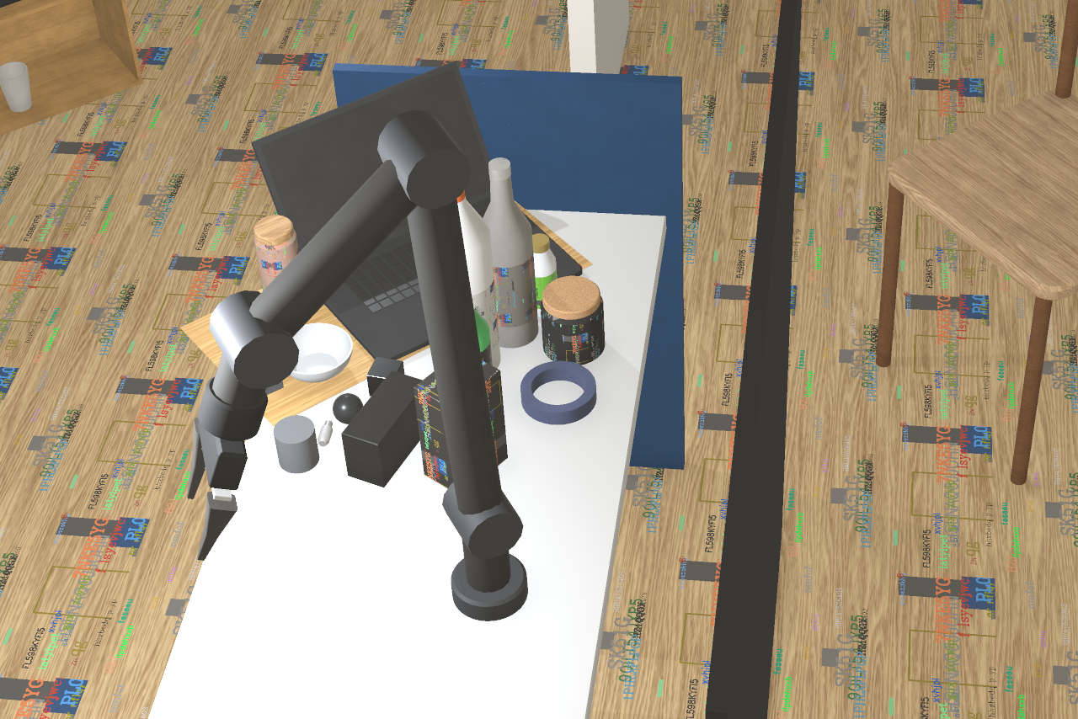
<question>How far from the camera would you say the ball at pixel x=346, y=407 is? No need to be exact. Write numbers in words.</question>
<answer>two hundred ninety-one centimetres</answer>
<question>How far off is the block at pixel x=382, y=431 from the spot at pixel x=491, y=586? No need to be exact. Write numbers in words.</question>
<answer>twenty-nine centimetres</answer>
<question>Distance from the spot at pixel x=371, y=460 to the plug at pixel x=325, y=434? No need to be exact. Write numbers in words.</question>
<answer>twelve centimetres</answer>
